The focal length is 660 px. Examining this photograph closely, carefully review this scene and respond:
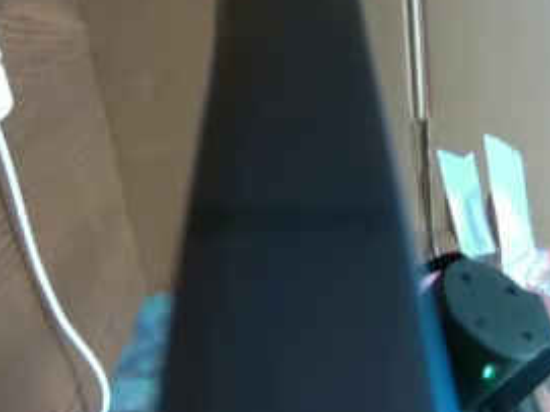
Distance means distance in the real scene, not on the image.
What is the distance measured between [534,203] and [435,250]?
165 millimetres

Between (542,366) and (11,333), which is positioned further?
(11,333)

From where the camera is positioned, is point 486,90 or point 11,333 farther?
point 486,90

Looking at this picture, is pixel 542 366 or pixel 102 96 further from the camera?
pixel 102 96

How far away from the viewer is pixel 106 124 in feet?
3.081

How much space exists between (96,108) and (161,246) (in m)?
0.233

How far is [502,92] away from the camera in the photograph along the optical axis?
3.098 ft

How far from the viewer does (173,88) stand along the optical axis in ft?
3.070

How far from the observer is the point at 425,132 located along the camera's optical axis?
96.2 cm

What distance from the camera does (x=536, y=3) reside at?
0.904 m

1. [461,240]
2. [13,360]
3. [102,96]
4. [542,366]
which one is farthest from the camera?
[461,240]

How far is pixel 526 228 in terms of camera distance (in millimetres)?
1013

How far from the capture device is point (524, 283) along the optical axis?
104.5cm

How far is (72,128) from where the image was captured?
793 millimetres

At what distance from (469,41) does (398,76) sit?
106 mm

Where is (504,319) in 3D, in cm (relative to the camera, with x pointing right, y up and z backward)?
(10.5, -5.2, -29.8)

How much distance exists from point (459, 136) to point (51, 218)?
582mm

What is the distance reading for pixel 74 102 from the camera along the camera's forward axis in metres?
0.817

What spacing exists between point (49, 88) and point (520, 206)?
686 mm

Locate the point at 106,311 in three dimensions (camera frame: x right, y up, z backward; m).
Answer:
(-0.207, -0.131, -0.808)

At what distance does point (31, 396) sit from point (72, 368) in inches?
4.06

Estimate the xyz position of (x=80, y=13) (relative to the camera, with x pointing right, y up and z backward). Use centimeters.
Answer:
(-25.9, 25.5, -90.3)

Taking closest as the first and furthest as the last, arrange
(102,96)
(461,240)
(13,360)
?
(13,360) → (102,96) → (461,240)
